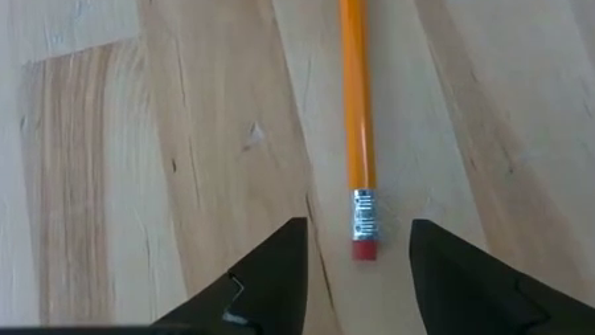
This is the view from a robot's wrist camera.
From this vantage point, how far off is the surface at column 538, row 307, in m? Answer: 0.060 m
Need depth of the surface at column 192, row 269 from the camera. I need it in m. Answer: 0.127 m
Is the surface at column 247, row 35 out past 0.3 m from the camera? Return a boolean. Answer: False
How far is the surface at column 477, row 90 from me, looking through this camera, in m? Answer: 0.126 m
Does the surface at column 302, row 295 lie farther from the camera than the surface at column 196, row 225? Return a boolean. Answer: False
